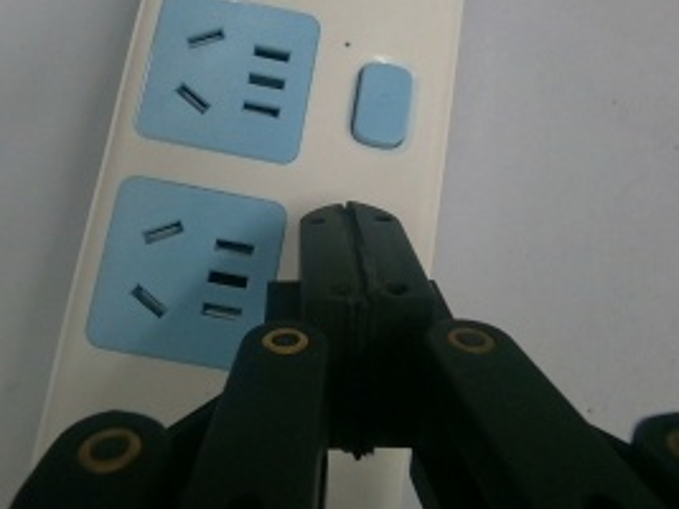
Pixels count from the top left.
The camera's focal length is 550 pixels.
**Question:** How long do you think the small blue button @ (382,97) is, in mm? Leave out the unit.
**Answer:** 18

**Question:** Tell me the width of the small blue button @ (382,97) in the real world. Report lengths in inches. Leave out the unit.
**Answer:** 0.4

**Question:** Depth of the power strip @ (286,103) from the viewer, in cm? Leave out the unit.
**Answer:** 11.7

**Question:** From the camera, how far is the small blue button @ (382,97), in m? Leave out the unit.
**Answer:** 0.118

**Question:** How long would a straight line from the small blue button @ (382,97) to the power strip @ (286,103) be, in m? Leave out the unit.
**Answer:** 0.021

